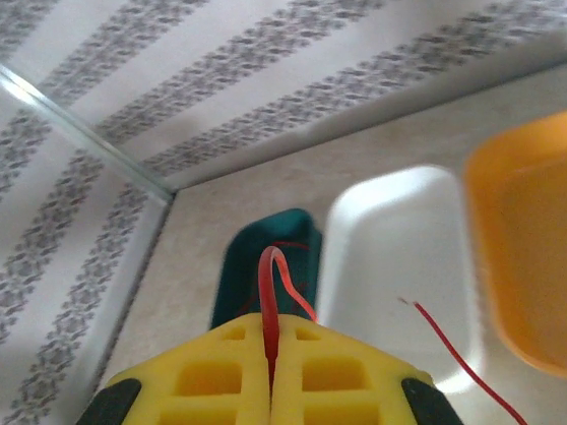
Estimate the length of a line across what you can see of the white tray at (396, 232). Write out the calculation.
Physical size ~ 16.4 cm
Opposite edges: (318, 294), (473, 274)
Apparent size = sqrt((473 - 318)**2 + (294 - 274)**2) = 156 px
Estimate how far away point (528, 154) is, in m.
0.428
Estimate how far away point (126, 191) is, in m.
0.950
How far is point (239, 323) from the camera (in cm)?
8.4
